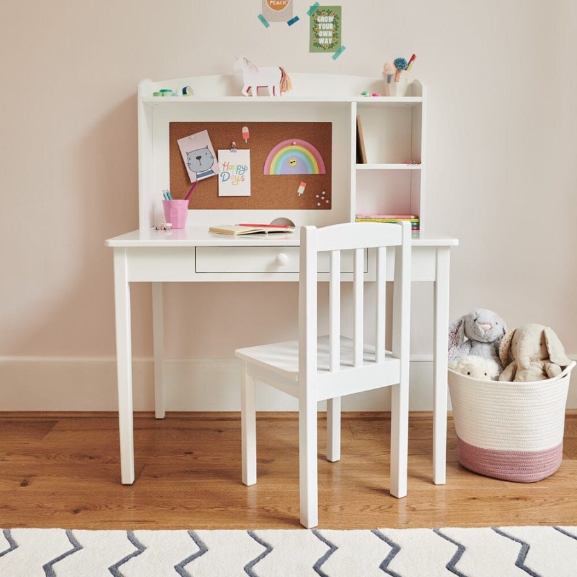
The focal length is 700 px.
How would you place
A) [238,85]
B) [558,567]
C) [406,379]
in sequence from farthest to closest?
1. [238,85]
2. [406,379]
3. [558,567]

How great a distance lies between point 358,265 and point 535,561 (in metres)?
0.81

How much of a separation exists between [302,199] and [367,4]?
2.44 feet

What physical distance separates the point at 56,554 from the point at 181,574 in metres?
0.31

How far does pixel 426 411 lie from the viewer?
2691 millimetres

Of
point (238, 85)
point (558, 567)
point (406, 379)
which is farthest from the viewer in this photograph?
point (238, 85)

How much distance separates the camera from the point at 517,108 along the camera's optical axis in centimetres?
259

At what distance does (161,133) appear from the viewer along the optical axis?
8.40 ft

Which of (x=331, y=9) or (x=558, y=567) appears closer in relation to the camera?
(x=558, y=567)

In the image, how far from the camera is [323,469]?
7.10 ft

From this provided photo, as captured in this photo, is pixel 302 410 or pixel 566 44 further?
pixel 566 44

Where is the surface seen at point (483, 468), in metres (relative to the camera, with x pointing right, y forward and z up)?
(0.59, 2.10, -0.54)

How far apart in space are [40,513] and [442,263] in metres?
1.31

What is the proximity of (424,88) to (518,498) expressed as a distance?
1356 mm

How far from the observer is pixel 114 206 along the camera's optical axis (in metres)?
2.62

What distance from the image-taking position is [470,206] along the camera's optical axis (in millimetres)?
2629

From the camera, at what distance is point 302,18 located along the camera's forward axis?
2.53 m

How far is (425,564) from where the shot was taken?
159cm

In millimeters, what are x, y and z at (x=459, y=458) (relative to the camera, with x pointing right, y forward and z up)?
(537, 2178, -531)

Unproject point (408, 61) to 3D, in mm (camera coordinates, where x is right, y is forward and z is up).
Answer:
(438, 2549, 833)

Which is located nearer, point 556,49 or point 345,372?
point 345,372

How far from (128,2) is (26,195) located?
2.64ft

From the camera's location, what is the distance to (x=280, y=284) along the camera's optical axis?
2.68 metres
